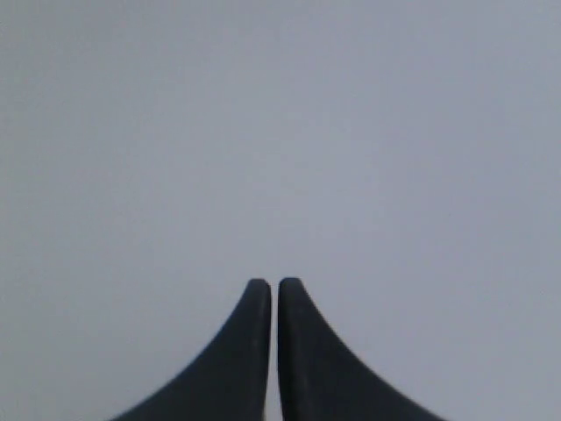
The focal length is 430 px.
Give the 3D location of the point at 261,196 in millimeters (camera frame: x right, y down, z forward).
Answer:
(-12, 4, 310)

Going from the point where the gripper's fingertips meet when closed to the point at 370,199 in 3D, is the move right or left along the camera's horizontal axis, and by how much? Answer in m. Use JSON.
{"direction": "right", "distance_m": 0.067}

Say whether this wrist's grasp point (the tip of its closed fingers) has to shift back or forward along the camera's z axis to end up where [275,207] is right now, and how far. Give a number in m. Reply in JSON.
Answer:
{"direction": "forward", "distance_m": 0.189}

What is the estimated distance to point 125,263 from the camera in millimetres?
297

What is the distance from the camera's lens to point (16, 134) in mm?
305

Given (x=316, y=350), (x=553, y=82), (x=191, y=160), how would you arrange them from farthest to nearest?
(x=553, y=82) > (x=191, y=160) > (x=316, y=350)

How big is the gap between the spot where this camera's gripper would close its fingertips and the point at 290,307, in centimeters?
2.4

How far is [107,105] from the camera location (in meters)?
0.312

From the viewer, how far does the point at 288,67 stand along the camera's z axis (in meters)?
0.325

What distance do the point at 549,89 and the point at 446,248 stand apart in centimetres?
15.0

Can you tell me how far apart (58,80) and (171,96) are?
8.0 centimetres

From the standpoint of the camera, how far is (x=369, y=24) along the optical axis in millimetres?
335

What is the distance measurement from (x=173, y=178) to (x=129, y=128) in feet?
0.157

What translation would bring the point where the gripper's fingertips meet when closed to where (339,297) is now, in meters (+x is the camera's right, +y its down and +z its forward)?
(0.043, 0.043, 0.184)

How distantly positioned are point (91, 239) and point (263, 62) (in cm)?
17.6

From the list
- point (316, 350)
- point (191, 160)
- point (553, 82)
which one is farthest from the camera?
point (553, 82)

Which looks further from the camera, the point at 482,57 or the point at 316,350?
the point at 482,57

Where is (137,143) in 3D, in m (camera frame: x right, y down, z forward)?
(-0.101, -0.034, 0.309)

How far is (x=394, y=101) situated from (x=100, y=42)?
22.2cm

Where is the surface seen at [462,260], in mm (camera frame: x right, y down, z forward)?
(132, 50, 314)

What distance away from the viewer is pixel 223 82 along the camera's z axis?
12.58 inches

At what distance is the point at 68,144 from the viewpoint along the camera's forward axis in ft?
1.005

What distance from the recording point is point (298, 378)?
2.82 inches

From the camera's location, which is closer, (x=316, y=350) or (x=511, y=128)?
(x=316, y=350)

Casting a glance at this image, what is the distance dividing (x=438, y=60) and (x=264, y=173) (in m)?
0.161

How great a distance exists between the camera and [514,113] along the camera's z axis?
0.331 metres
